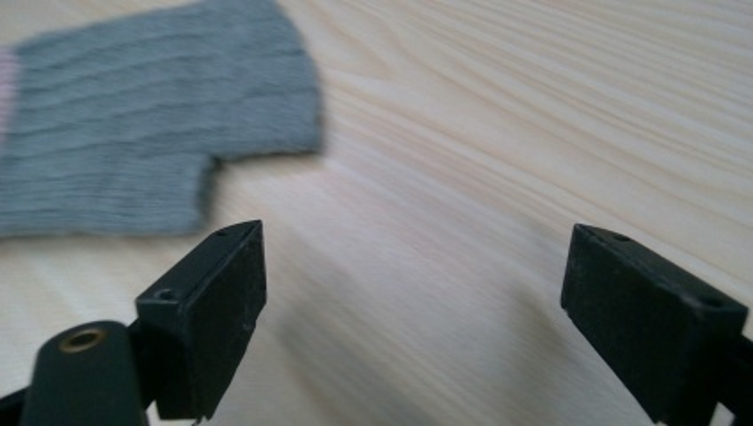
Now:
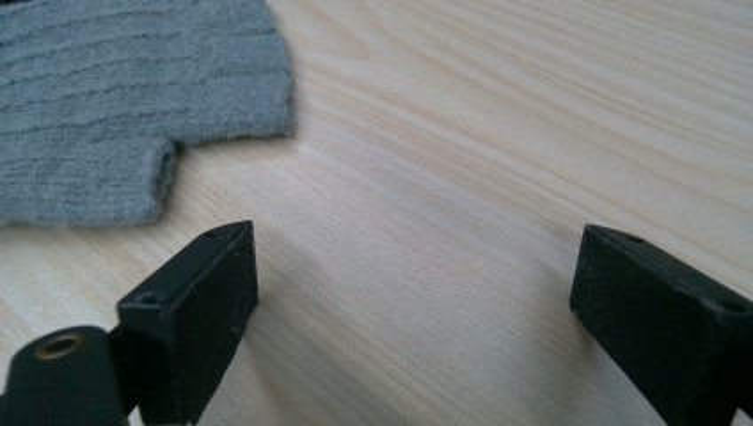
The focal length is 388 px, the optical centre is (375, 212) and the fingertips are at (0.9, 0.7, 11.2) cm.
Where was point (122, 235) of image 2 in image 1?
[168, 244]
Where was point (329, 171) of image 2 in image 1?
[356, 186]
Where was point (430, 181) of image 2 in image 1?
[450, 197]
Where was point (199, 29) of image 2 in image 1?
[234, 51]
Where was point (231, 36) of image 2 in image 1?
[263, 57]
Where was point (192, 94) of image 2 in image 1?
[229, 114]
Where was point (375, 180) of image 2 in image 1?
[399, 194]
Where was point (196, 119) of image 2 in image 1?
[233, 137]
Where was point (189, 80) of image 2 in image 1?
[225, 100]
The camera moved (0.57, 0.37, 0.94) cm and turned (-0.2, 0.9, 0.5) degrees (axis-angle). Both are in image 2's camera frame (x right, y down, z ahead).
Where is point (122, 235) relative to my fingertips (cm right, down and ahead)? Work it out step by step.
Same point in image 1: (168, 244)
Lens distortion: small
With the camera's turn undone = (168, 244) rotated by (0.2, -0.9, -0.5) degrees = (160, 245)
Parallax in x = 160 - 122 = 38 px
Pixels from centre = 160 - 375 = -215 px
Depth = (focal length * move right - pixels from centre * move ahead) / parallax = (388 * 0.57 - (-215) * 0.94) / 38 = (221.16 - (-202.1)) / 38 = 423.26 / 38 = 11.1 cm
Right of the camera = (x - centre x) * depth / focal length = (122 - 375) * 11.1 / 388 = -7.2 cm
Down from the camera = (y - centre y) * depth / focal length = (235 - 212) * 11.1 / 388 = 0.7 cm
Offset = (right, down, depth) - fingertips = (-7.2, 0.7, 11.1) - (0.9, 0.7, 11.2) = (-8.1, 0.0, -0.1) cm
Between the fingers? no
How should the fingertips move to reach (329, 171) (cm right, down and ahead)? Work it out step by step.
Same point in image 1: (356, 186)
Lens distortion: small
With the camera's turn undone = (356, 186) rotated by (0.2, -0.9, -0.5) degrees = (350, 185)
Parallax in x = 350 - 329 = 21 px
Pixels from centre = 350 - 375 = -25 px
Depth = (focal length * move right - pixels from centre * move ahead) / parallax = (388 * 0.57 - (-25) * 0.94) / 21 = (221.16 - (-23.5)) / 21 = 244.66 / 21 = 11.7 cm
Right of the camera = (x - centre x) * depth / focal length = (329 - 375) * 11.7 / 388 = -1.4 cm
Down from the camera = (y - centre y) * depth / focal length = (171 - 212) * 11.7 / 388 = -1.2 cm
Offset = (right, down, depth) - fingertips = (-1.4, -1.2, 11.7) - (0.9, 0.7, 11.2) = (-2.3, -1.9, 0.5) cm
Between the fingers? maybe
